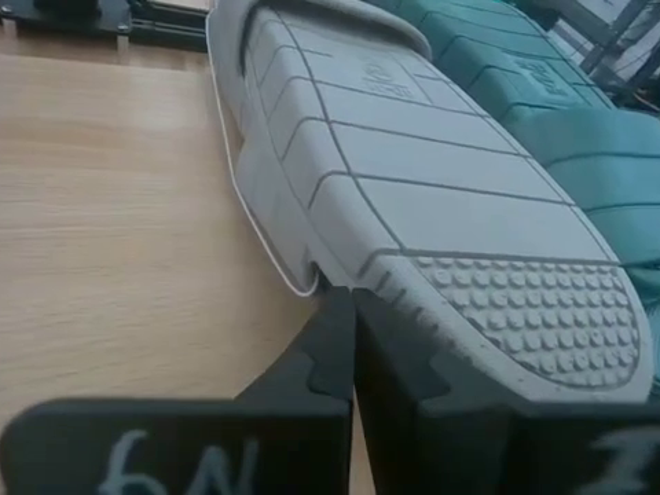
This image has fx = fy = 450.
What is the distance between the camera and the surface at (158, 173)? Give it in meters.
0.19 m.
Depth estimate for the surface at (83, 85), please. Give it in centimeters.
20 cm.
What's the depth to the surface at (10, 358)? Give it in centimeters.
12 cm.
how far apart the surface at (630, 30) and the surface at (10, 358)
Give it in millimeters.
3898 mm.
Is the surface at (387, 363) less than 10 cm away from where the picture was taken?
Yep.
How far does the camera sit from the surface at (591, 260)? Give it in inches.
5 in.
